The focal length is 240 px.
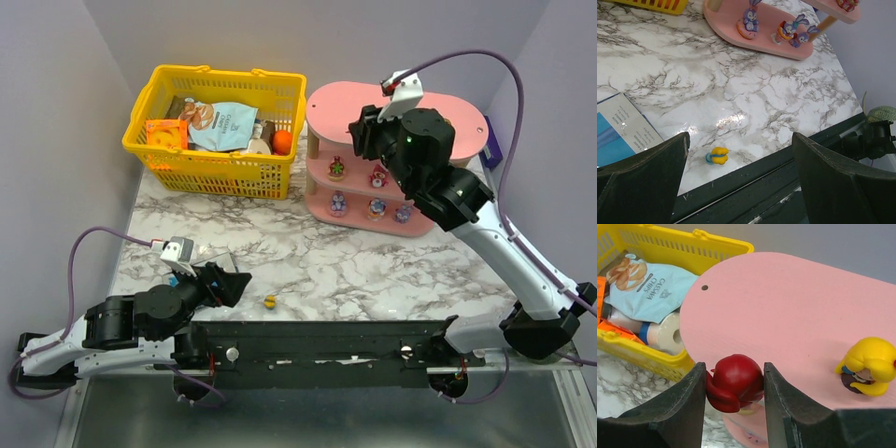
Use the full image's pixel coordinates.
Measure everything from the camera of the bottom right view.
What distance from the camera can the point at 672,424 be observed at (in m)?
0.071

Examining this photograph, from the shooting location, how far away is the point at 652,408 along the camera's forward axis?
7.9cm

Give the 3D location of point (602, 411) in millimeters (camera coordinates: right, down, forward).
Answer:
(-353, 185, 577)

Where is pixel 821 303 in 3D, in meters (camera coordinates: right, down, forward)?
(0.080, -0.034, 0.254)

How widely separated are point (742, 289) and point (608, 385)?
0.524 metres

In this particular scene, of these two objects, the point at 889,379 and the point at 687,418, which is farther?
the point at 889,379

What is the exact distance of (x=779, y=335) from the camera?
0.239 m

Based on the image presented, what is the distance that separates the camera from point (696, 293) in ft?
0.909

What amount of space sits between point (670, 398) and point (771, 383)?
4.2cm

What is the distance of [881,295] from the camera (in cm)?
25.4

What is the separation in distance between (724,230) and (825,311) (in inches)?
17.69

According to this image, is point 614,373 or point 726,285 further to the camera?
point 614,373

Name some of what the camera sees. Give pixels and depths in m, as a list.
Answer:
- red-haired toy (738, 382): 0.136 m
- yellow-haired toy (868, 365): 0.161 m

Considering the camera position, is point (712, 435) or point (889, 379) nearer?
point (889, 379)

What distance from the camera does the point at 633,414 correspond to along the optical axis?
7.2cm

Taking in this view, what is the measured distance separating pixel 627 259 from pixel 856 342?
612 mm

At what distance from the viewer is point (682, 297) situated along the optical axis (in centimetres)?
59.3

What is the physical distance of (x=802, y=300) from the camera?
0.848 feet
